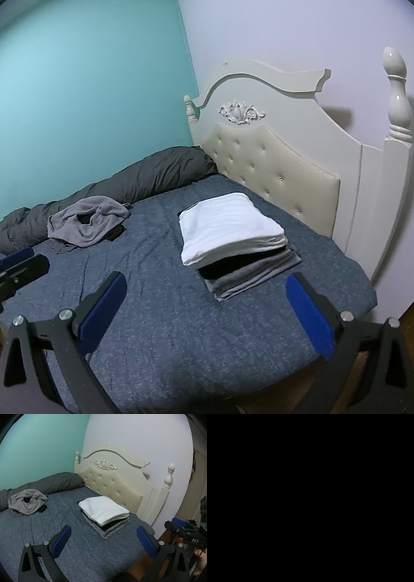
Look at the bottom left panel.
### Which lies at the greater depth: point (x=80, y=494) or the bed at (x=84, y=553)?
Point (x=80, y=494).

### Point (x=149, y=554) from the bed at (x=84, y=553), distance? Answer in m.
0.432 metres.

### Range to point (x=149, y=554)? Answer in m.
0.069 metres.

